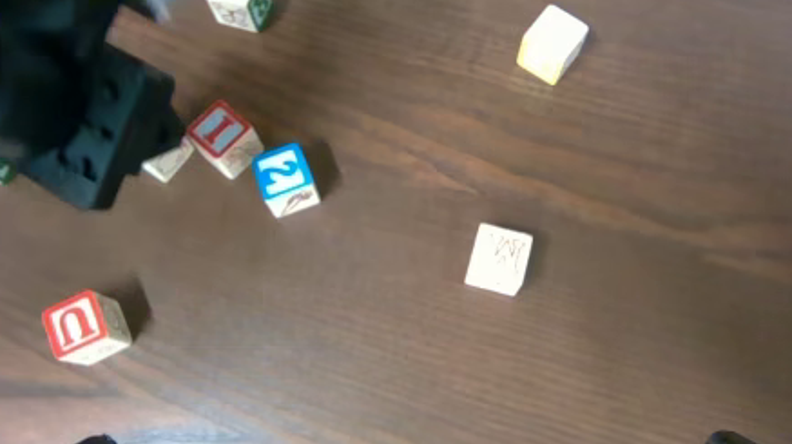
To pick up the pale block near (499, 265), how wide is it across, in cm?
Answer: 3.0 cm
What's the camera depth reading for the red-printed block near (87, 330), in cm?
Answer: 31.9 cm
